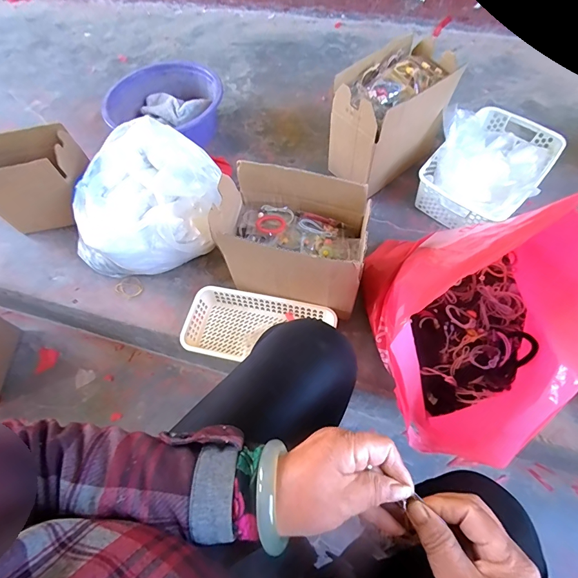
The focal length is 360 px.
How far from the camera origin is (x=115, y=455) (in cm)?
27.5

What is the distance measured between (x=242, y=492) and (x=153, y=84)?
1.020 metres

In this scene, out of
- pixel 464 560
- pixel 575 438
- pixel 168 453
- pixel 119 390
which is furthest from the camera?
pixel 119 390

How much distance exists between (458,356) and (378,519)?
13.94 inches

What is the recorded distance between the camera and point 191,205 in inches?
27.64

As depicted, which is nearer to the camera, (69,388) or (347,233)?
(347,233)

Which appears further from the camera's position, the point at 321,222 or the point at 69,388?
the point at 69,388

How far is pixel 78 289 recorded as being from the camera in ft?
2.517

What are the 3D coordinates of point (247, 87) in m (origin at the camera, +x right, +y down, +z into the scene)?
(-0.121, -0.585, 1.044)

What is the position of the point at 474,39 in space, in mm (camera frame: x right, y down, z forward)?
(582, -784, 1132)

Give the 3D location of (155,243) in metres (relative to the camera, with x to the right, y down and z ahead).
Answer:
(-0.249, -0.085, 0.669)

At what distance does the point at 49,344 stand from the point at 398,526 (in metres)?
0.947

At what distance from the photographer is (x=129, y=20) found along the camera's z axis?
126.5cm

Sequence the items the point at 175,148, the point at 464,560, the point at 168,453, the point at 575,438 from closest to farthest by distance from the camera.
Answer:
the point at 464,560
the point at 168,453
the point at 575,438
the point at 175,148

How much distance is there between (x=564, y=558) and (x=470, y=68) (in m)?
1.171

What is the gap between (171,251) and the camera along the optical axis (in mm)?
691

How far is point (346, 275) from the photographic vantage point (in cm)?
52.1

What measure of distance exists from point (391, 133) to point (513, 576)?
25.73 inches

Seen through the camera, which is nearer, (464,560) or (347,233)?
(464,560)

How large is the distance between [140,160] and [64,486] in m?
0.639

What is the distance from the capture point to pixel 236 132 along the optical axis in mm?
950

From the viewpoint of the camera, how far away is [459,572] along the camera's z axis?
23.5 centimetres

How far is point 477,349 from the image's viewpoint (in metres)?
0.559
